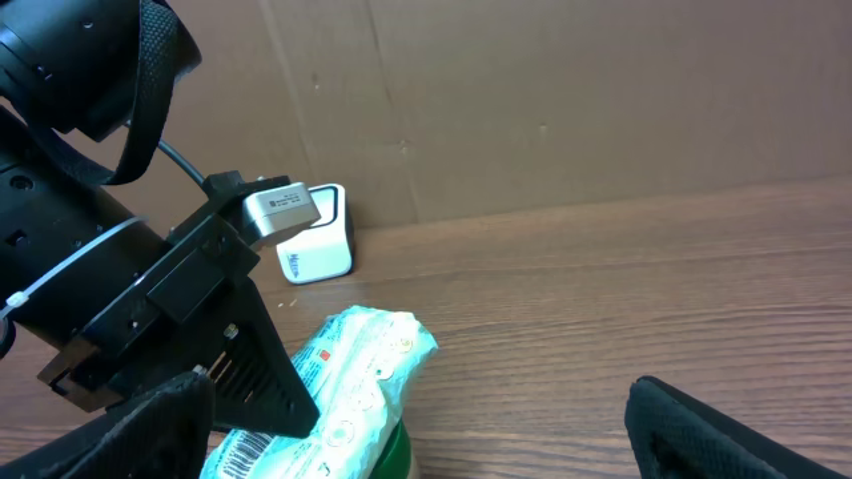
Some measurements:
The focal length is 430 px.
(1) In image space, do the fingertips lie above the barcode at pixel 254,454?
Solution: yes
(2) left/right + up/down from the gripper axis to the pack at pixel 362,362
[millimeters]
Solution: 28 millimeters left; 66 millimeters down
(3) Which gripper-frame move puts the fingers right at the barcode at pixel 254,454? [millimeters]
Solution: 72 millimeters left; 90 millimeters down; 56 millimeters forward
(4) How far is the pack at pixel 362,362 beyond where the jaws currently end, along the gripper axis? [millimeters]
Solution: 87 millimeters
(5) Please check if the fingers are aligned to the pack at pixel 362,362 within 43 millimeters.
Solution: no
